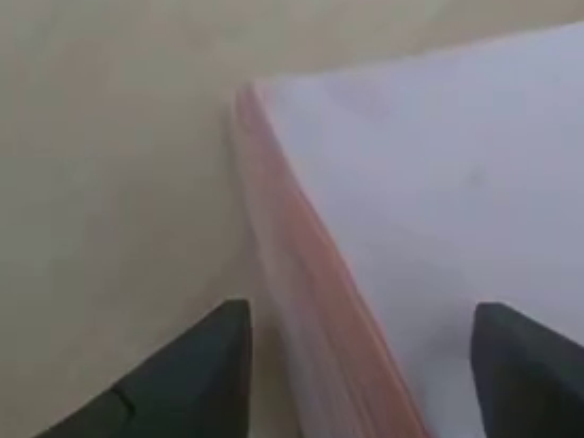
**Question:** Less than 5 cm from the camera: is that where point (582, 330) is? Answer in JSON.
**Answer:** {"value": false}

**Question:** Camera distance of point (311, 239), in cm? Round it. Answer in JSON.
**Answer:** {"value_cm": 11}

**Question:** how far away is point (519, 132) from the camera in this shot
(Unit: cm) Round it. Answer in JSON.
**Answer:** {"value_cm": 11}

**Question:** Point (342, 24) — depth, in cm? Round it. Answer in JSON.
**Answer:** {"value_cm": 12}

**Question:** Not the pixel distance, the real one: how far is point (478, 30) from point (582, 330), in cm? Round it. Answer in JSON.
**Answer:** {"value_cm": 5}

